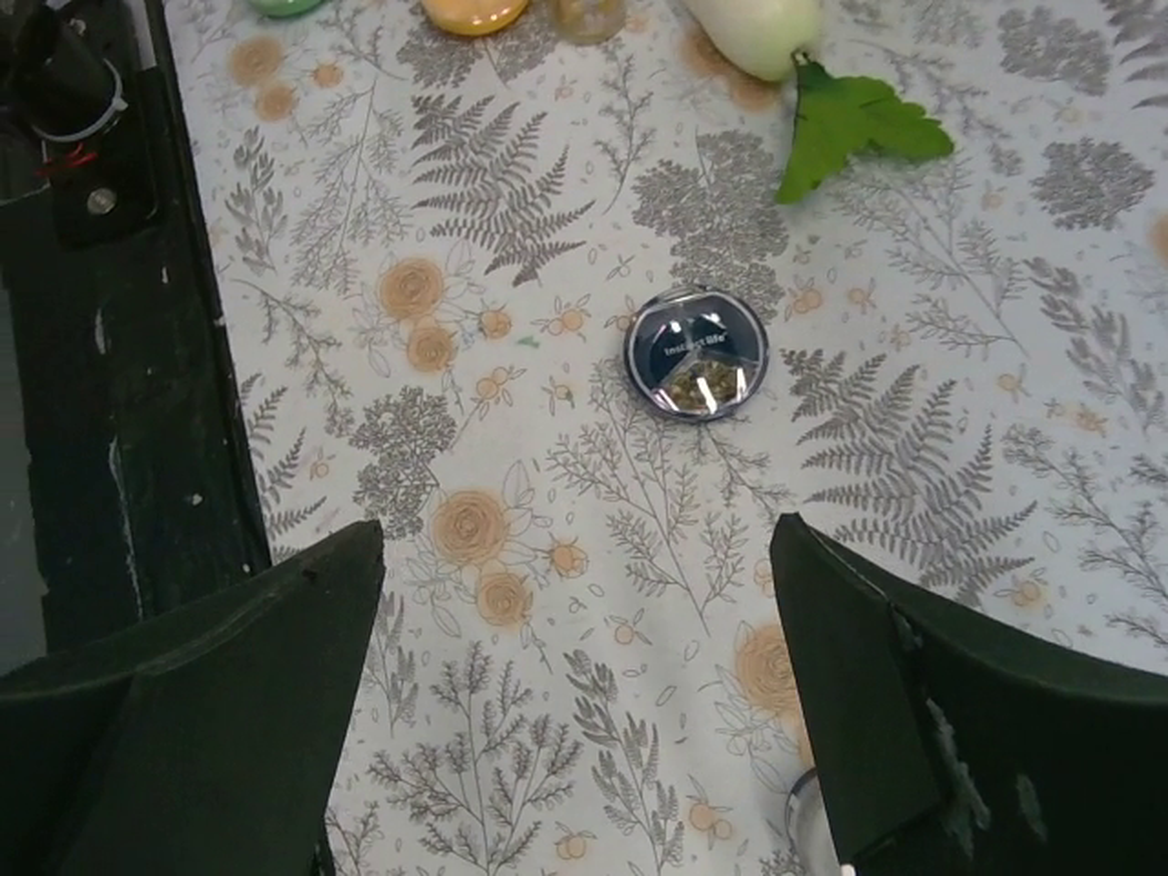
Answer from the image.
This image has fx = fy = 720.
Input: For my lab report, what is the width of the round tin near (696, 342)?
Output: 7.3 centimetres
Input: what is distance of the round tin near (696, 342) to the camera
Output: 36.7 centimetres
